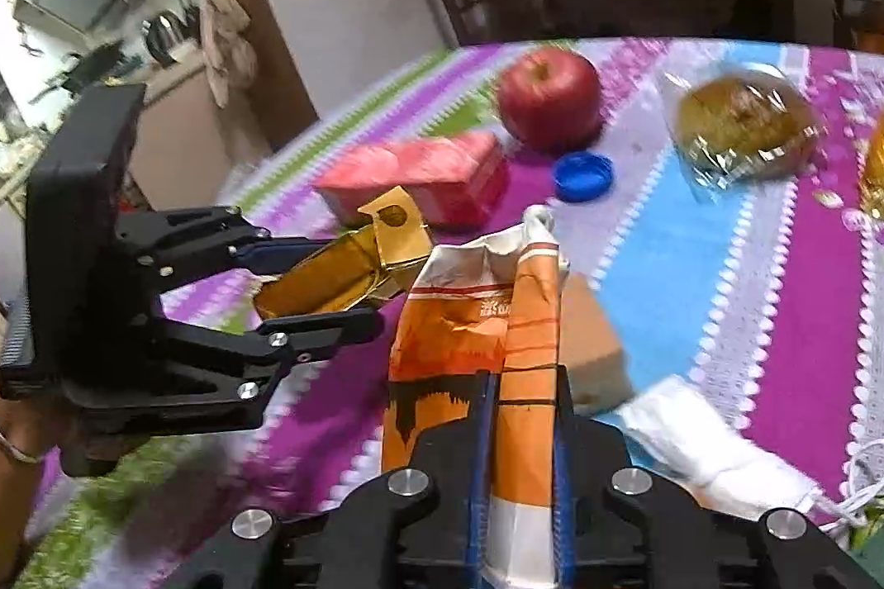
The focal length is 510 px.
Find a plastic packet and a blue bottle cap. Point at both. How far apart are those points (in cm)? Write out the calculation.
Plastic packet: at (738, 124), depth ~ 28.3 cm
Blue bottle cap: at (582, 177), depth ~ 32.8 cm
Gap across the image ~ 9.6 cm
Depth gap = 32.8 - 28.3 = 4.5 cm
Distance = sqrt(gap across the image**2 + depth gap**2) = sqrt(9.6**2 + 4.5**2) = 10.6 cm
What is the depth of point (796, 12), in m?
1.69
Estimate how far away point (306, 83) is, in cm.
149.5
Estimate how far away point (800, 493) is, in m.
0.13
